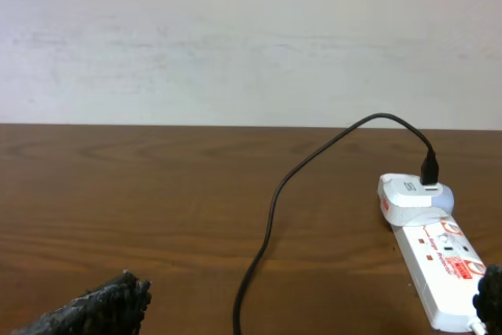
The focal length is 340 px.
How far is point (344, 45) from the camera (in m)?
0.553
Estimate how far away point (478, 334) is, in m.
0.256
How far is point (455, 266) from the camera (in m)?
0.295
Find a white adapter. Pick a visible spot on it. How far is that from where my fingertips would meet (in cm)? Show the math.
Where the fingertips would meet: pixel (300, 303), depth: about 9.5 cm
White adapter: pixel (444, 263), depth: about 29.9 cm
Forward = object depth - fingertip depth = 29.9 - 9.5 = 20.4 cm
Right of the fingertips: about 12.7 cm
Down from the fingertips: about 4.0 cm
Distance = sqrt(forward^2 + right^2 + down^2) = sqrt(20.4^2 + 12.7^2 + 4.0^2) = 24.4 cm
